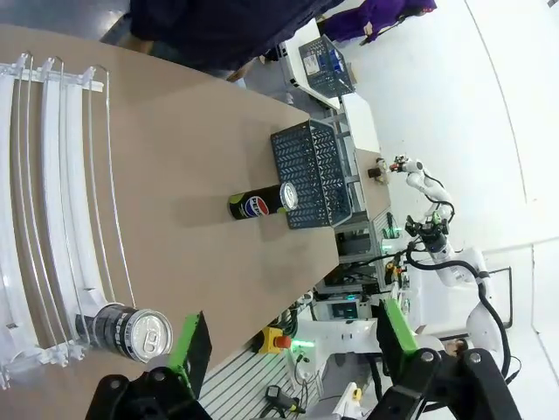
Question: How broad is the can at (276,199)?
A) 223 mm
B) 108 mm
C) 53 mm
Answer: C

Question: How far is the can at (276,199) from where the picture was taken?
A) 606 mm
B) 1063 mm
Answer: A

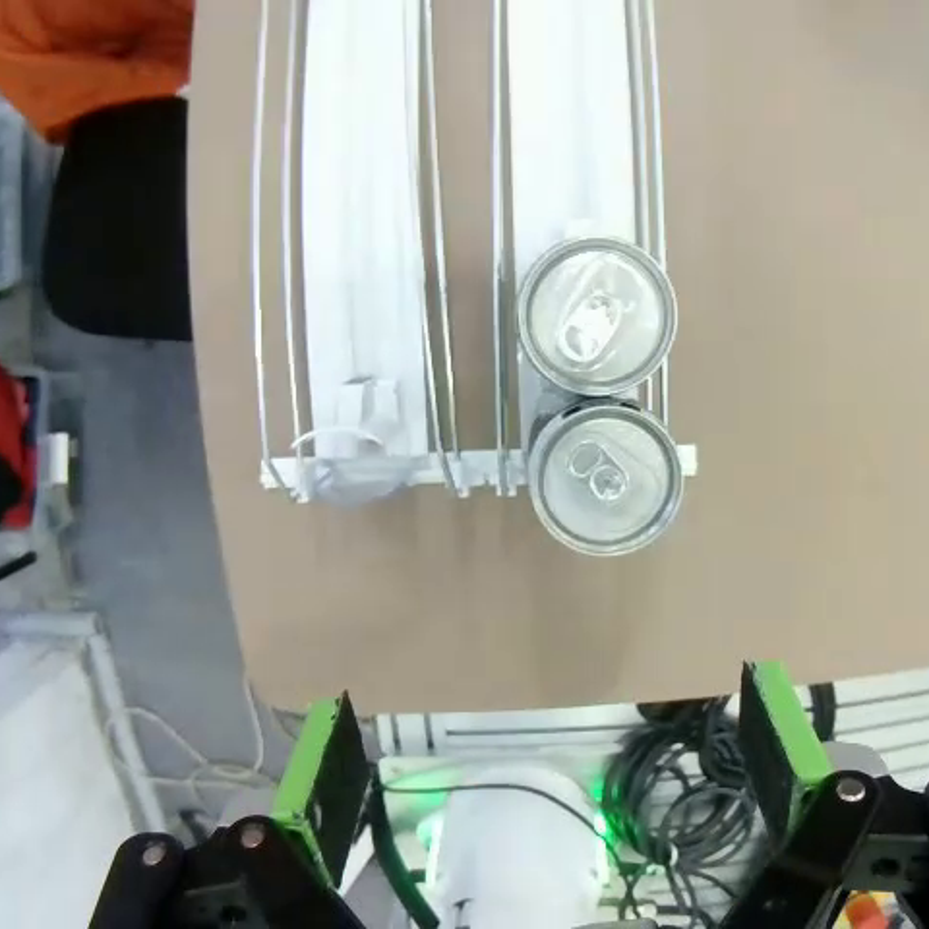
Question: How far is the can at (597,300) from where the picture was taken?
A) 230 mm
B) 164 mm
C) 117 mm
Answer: A

